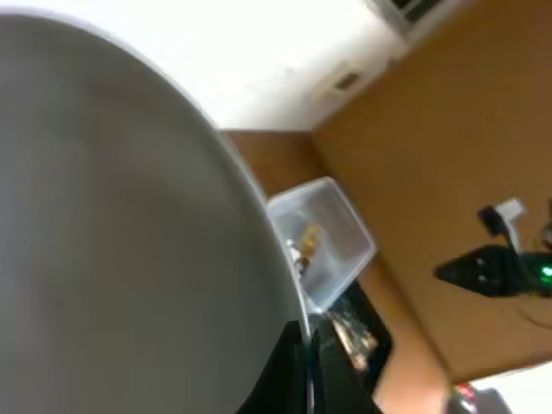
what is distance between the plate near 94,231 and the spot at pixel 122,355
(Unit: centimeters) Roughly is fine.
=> 5 centimeters
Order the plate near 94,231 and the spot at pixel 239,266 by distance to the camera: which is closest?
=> The spot at pixel 239,266
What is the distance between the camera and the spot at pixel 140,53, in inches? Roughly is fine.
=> 19 inches
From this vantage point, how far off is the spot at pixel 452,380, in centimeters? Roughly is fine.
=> 95 centimeters
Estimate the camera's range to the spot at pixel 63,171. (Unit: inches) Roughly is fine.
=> 6 inches
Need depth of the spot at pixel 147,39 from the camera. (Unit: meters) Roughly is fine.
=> 0.46 meters
